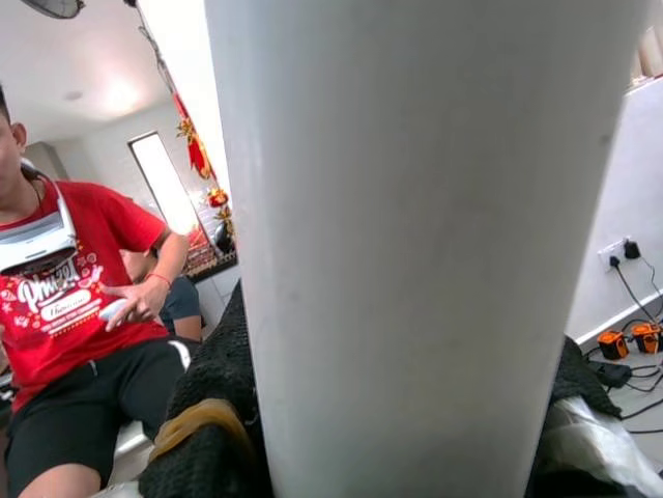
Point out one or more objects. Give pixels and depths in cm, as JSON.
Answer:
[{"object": "red shirt", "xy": [73, 301], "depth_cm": 103.3}]

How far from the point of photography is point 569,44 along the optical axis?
0.161 feet

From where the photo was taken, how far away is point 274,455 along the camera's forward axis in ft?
0.216

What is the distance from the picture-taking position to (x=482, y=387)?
0.189 feet

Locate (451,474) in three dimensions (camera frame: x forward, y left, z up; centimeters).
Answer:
(6.3, -1.8, -3.5)

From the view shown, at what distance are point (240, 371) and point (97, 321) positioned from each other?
1127mm

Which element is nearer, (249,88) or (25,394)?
(249,88)

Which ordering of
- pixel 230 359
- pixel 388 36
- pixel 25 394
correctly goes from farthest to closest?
pixel 25 394, pixel 230 359, pixel 388 36

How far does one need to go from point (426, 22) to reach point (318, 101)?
0.016 meters

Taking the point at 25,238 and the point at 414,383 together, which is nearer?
the point at 414,383

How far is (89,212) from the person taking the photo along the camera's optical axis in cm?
109.8

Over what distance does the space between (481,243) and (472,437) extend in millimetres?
30

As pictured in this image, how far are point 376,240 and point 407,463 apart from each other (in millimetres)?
35

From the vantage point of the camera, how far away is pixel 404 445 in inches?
2.39

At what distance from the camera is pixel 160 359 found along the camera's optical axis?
984 millimetres

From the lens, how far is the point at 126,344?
3.365ft

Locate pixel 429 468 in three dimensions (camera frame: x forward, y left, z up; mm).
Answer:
(62, -14, -33)

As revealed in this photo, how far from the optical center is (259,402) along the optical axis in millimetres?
67
